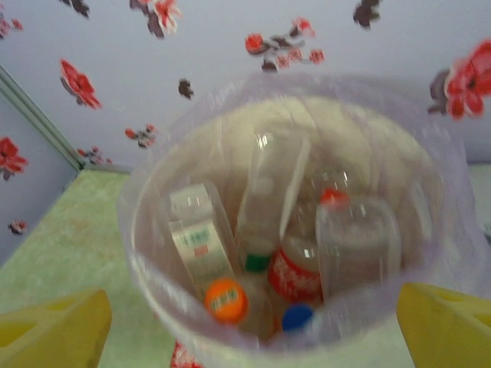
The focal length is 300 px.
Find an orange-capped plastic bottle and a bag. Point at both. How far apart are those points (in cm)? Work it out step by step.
Orange-capped plastic bottle: pixel (238, 303), depth: about 21.4 cm
Bag: pixel (401, 153), depth: about 28.0 cm
Gap across the image: about 19.0 cm
Depth gap = 28.0 - 21.4 = 6.6 cm
Straight-line distance = sqrt(gap across the image^2 + depth gap^2) = sqrt(19.0^2 + 6.6^2) = 20.1 cm
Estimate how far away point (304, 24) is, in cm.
41.5
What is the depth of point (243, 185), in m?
0.41
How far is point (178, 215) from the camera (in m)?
0.27
